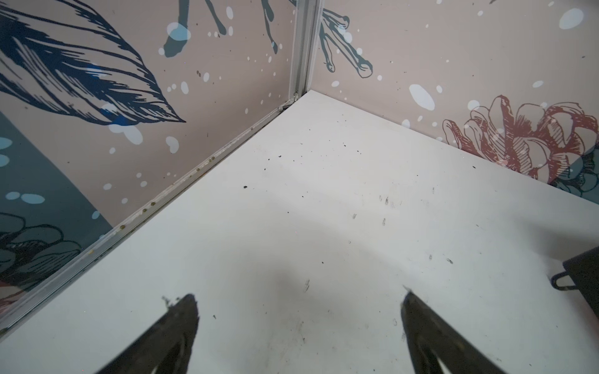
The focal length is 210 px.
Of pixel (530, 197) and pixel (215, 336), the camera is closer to pixel (215, 336).
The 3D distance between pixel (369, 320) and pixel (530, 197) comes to 14in.
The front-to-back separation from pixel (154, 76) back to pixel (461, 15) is 4in.
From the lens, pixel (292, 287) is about 8in away.
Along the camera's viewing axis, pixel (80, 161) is 9in out.
